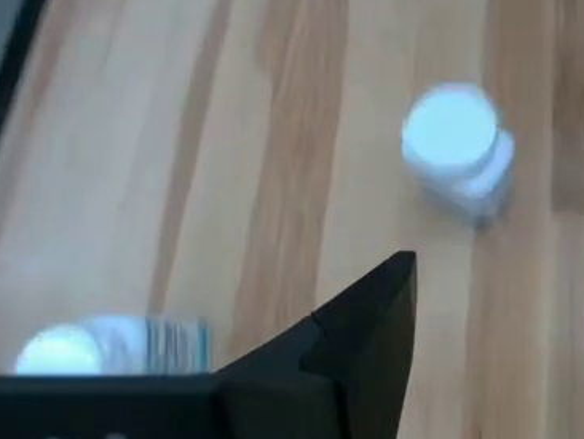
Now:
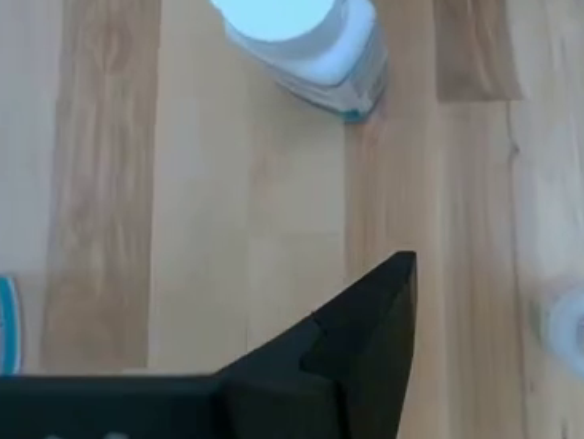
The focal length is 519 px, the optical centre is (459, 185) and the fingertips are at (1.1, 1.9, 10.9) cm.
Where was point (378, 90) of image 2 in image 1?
[504, 199]
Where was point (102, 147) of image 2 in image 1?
[284, 227]
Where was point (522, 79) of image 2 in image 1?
out of view
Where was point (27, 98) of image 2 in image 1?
[235, 186]
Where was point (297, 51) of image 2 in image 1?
[457, 173]
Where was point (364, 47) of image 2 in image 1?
[504, 172]
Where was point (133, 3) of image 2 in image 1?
[320, 121]
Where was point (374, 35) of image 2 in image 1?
[511, 164]
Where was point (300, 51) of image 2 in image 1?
[459, 173]
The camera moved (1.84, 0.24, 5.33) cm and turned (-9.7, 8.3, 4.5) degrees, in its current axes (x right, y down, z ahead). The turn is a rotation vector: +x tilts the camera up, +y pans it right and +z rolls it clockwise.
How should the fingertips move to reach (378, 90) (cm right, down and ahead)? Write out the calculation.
Match in image 1: (504, 199)
Lens distortion: small
Without the rotation = (504, 199) rotated by (9.7, -8.3, -4.5) degrees = (426, 110)
Disparity in x = 426 - 378 = 48 px
Pixels from centre = 426 - 459 = -33 px
Depth = (focal length · move right - pixels from centre · move ahead) / disparity = (519 · 1.84 - (-33) · 5.33) / 48 = (954.96 - (-175.89)) / 48 = 1130.85 / 48 = 23.6 cm
Right of the camera = (x - centre x) · depth / focal length = (378 - 459) · 23.6 / 519 = -3.7 cm
Down from the camera = (y - centre y) · depth / focal length = (90 - 185) · 23.6 / 519 = -4.3 cm
Offset = (right, down, depth) - fingertips = (-3.7, -4.3, 23.6) - (1.1, 1.9, 10.9) = (-4.8, -6.2, 12.7) cm
Between the fingers? no
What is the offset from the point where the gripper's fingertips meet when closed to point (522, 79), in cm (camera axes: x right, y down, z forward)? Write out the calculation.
Match in image 1: out of view, so can't triangulate
Depth by eye ≈ 24.7 cm
Right of the camera = (x - centre x) · depth / focal length = (522 - 459) · 24.7 / 519 = 3.0 cm
Down from the camera = (y - centre y) · depth / focal length = (79 - 185) · 24.7 / 519 = -5.0 cm
Offset = (right, down, depth) - fingertips = (3.0, -5.0, 24.7) - (1.1, 1.9, 10.9) = (1.9, -6.9, 13.8) cm
Between the fingers? no
